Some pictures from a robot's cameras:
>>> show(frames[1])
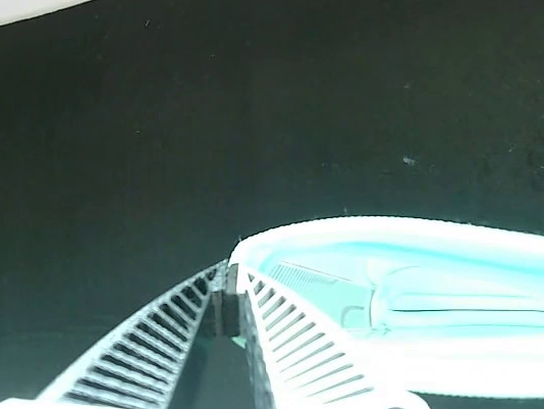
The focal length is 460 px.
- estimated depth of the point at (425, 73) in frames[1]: 35.4 centimetres
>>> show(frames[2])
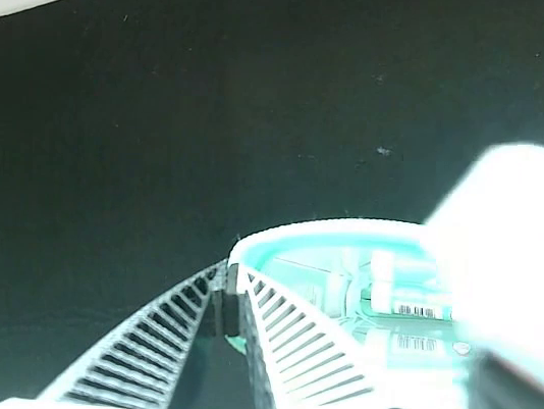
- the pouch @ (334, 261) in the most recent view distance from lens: 18.2 centimetres
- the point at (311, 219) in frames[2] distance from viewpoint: 31.0 centimetres
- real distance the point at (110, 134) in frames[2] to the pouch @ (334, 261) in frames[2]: 23.8 centimetres
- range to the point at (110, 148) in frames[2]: 35.1 centimetres
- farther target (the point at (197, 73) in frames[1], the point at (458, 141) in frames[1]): The point at (197, 73) in frames[1]
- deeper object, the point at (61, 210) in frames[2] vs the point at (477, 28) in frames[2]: The point at (61, 210) in frames[2]
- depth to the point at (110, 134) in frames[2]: 35.2 centimetres
